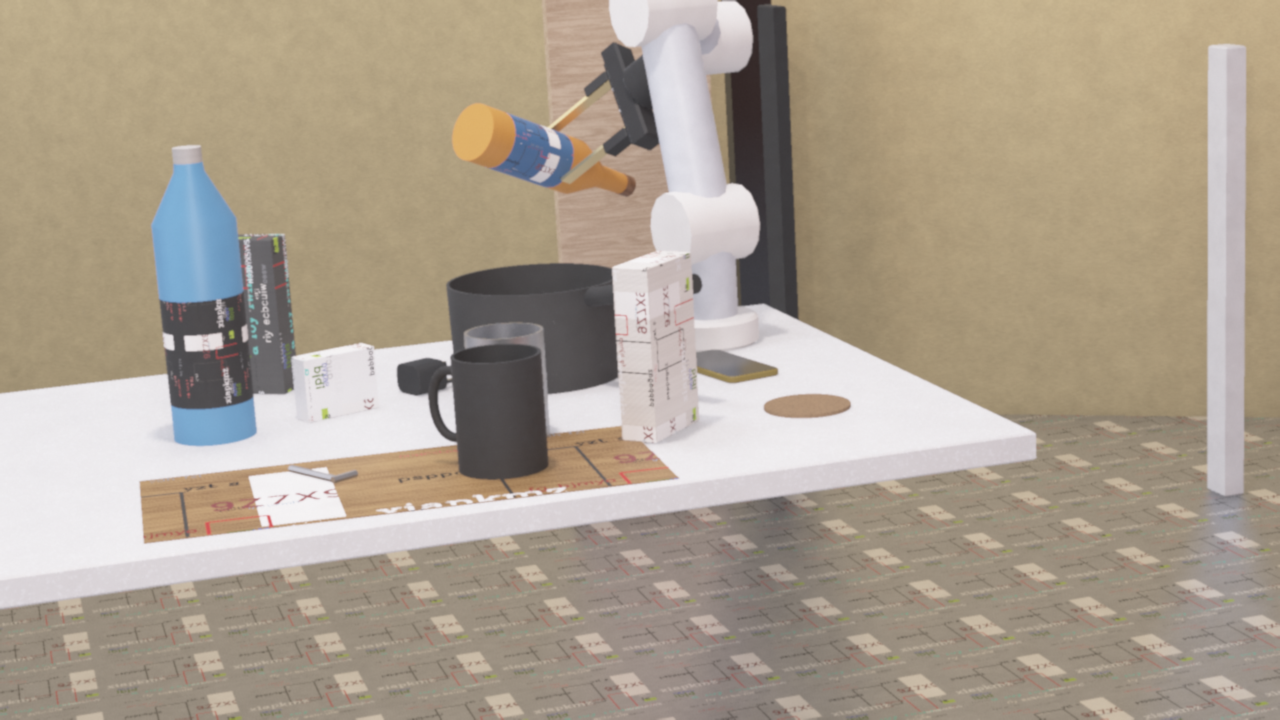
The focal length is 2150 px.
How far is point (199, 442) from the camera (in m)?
2.27
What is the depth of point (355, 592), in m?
4.41
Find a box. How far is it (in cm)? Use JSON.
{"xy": [335, 382], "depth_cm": 235.6}
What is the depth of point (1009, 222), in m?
5.42
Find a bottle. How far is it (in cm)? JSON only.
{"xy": [202, 309], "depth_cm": 223.8}
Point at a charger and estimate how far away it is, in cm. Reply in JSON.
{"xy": [419, 375], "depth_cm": 242.8}
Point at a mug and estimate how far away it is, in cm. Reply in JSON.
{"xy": [495, 410], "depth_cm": 205.8}
